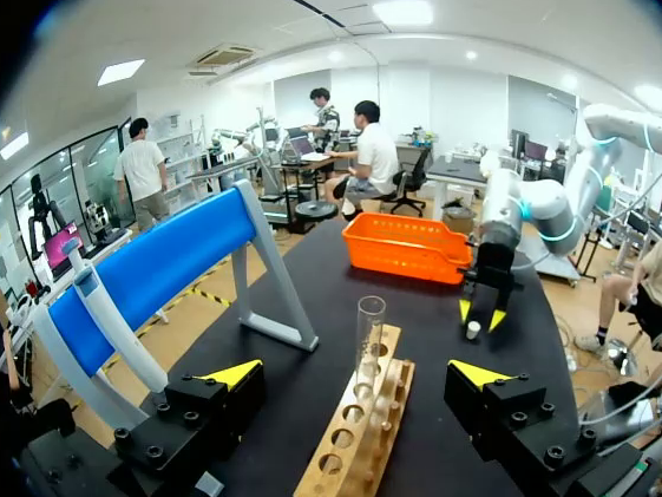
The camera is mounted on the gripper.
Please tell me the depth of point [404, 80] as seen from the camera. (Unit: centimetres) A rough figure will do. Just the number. 405
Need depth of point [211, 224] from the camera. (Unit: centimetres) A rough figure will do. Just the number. 26
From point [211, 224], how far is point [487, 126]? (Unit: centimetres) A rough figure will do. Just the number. 536
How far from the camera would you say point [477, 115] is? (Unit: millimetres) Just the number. 3809
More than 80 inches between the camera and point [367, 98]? yes
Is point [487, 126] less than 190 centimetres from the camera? no
